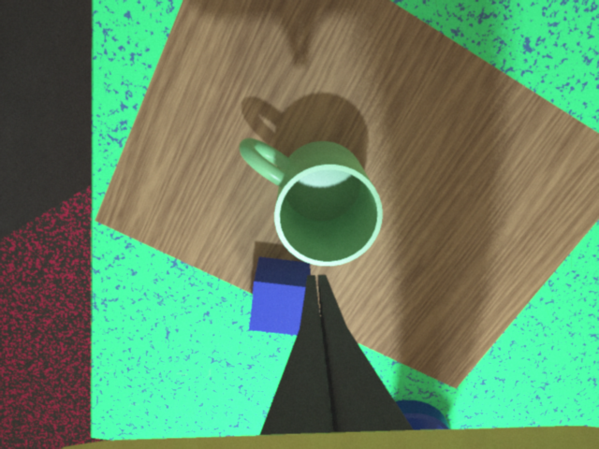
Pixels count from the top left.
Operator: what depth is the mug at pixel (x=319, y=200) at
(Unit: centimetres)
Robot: 34.4 centimetres
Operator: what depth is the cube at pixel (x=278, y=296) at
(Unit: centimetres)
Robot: 32.9 centimetres
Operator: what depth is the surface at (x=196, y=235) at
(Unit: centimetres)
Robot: 35.9 centimetres
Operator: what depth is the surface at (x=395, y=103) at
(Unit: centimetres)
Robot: 32.2 centimetres
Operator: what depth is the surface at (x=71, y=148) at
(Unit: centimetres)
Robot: 101.4 centimetres
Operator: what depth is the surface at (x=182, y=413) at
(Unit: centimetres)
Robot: 42.7 centimetres
